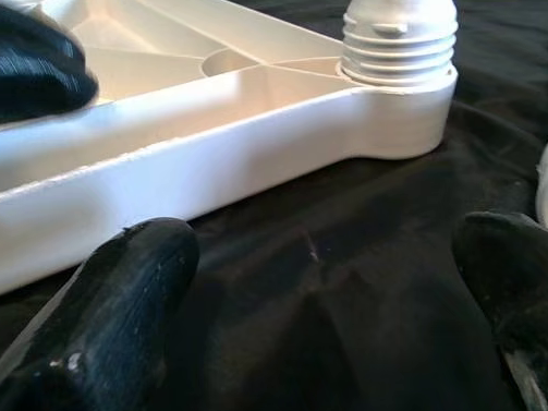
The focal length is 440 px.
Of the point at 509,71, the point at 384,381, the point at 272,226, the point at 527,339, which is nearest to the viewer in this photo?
the point at 527,339

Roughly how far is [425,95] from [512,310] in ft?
0.390

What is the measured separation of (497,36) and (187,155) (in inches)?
12.17

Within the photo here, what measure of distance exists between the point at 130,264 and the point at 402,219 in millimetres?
116

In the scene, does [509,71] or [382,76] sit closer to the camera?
[382,76]

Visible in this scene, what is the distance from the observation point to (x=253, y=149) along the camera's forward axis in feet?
0.515

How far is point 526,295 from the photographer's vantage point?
0.242 feet

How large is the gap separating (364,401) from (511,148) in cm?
14.3

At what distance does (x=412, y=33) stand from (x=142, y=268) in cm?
14.5

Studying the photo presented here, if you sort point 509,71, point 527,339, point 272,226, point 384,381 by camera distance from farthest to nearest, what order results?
point 509,71
point 272,226
point 384,381
point 527,339

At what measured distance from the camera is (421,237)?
0.502 feet

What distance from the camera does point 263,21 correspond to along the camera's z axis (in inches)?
10.08

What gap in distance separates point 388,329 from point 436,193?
76 millimetres

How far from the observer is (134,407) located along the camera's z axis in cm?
6.9

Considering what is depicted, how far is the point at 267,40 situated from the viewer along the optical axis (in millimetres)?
256

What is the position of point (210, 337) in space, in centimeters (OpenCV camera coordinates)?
(-1.8, 3.7, 12.5)

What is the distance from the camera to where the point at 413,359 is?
4.49 inches

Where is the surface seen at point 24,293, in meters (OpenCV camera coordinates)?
(-0.081, 0.028, 0.145)

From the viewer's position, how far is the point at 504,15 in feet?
1.283

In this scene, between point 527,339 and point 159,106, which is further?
point 159,106

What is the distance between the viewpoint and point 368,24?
0.569 feet

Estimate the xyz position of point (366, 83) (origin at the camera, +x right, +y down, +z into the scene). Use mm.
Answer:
(40, -52, 183)
